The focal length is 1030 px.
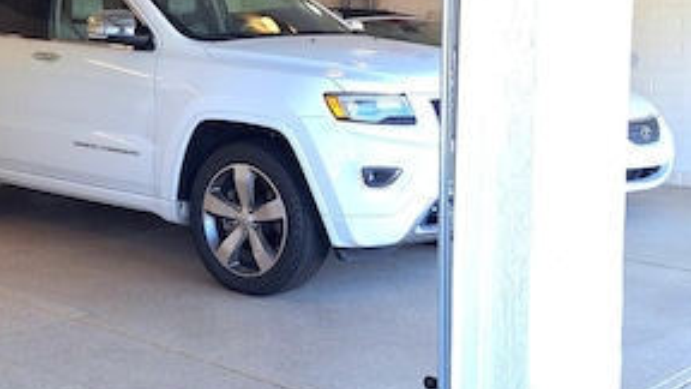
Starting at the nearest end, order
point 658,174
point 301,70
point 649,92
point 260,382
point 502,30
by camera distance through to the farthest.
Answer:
1. point 502,30
2. point 260,382
3. point 301,70
4. point 658,174
5. point 649,92

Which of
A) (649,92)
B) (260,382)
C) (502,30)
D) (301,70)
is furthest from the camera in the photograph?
(649,92)

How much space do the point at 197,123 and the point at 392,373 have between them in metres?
1.71

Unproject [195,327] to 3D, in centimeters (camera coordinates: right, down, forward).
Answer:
(-69, 61, 474)

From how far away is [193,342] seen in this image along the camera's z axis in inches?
179

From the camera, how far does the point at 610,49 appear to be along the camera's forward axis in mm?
3192

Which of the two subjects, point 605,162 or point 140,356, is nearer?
point 605,162

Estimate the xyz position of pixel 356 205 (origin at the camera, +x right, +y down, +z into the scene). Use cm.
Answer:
(4, 5, 487)

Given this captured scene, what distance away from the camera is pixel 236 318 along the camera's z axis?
492 centimetres

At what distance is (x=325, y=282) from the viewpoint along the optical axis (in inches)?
222

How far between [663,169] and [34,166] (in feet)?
13.6

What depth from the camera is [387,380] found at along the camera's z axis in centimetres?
422

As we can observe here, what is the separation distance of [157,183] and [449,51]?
275cm

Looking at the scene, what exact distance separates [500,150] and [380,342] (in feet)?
6.07

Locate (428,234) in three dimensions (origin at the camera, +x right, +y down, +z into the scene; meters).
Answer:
(0.38, 0.19, 5.08)

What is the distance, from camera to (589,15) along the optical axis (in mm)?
3088

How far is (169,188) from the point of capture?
17.8 feet

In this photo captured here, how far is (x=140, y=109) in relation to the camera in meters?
5.50

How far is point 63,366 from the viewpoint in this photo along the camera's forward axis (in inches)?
164

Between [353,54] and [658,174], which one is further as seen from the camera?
[658,174]

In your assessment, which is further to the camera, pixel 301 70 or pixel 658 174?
pixel 658 174

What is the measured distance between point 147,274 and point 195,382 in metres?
1.69

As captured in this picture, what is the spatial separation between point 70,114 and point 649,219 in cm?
416
